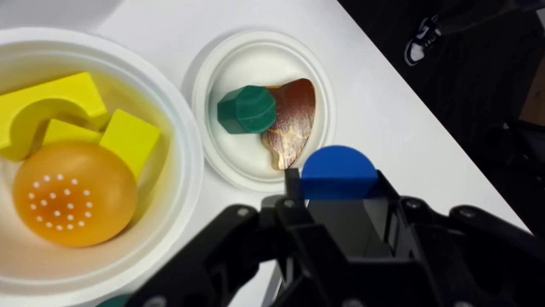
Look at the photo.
closer to camera: the white plate at <240, 158> or the blue half-round block at <339, 168>? the blue half-round block
How much farther than the white bowl at <190, 171> is the dark green block at <249, 110> from the camera? 1.3 inches farther.
I'd like to know which is nearer the camera: the spot at <32, 113> or the spot at <403, 162>. The spot at <32, 113> is the nearer one.
